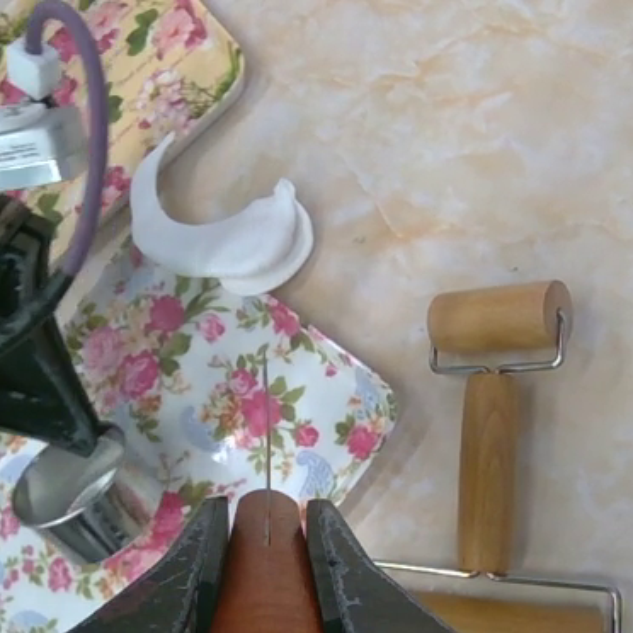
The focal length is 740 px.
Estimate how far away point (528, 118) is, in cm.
38.8
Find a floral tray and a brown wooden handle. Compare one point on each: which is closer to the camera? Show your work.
Floral tray: pixel (169, 339), depth ≈ 44.2 cm
Brown wooden handle: pixel (490, 399), depth ≈ 33.4 cm
Depths: 33.4 < 44.2
Answer: brown wooden handle
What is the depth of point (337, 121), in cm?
43.3
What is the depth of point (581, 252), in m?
0.36
